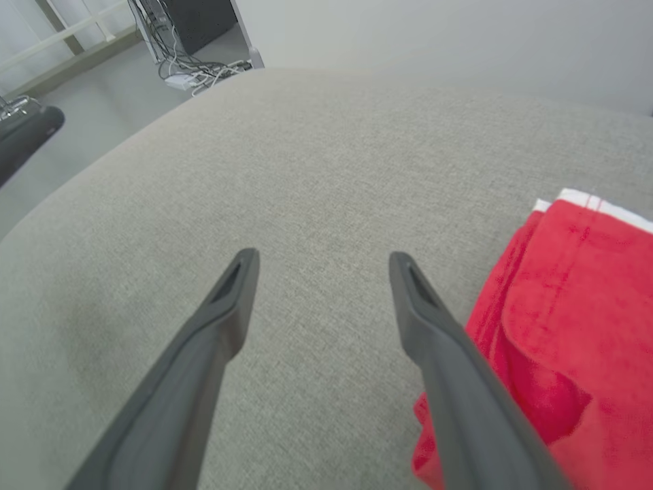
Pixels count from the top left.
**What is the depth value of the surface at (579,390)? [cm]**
about 10.4cm

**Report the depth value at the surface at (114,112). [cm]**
about 183.3cm

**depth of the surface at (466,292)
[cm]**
about 18.4cm

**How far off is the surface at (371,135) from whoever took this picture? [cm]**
about 30.9cm

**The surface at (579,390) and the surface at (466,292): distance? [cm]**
about 8.3cm

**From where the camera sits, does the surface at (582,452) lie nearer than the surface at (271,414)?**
yes

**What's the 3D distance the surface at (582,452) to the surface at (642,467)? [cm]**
about 1.6cm

